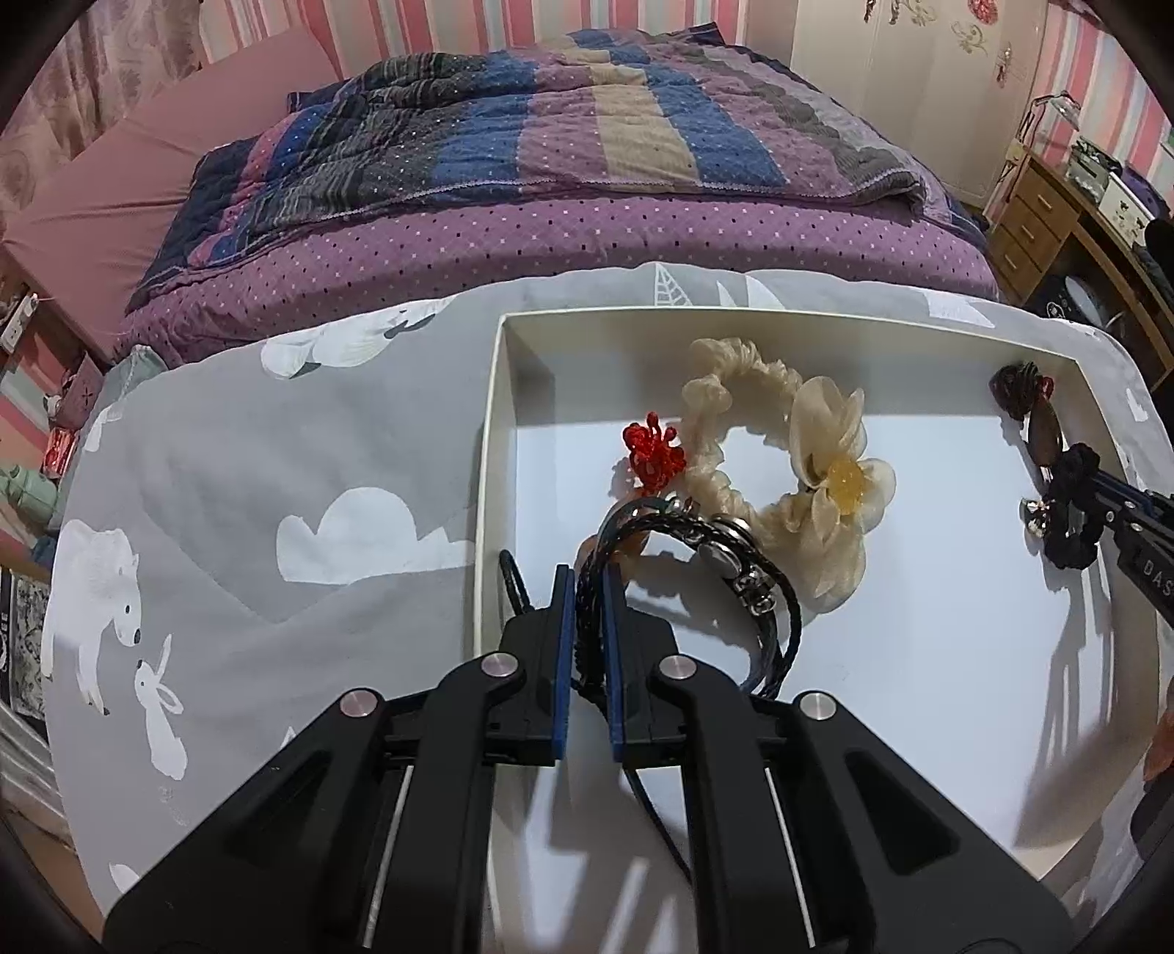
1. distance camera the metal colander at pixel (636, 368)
I'd need a view that shows the metal colander, and this one doesn't.
2. How far does the red knot charm lie from the point of view of this shot?
About 138 millimeters from the camera.
3. Point to a white shallow box, then give the depth in mm.
(489, 441), 123 millimeters
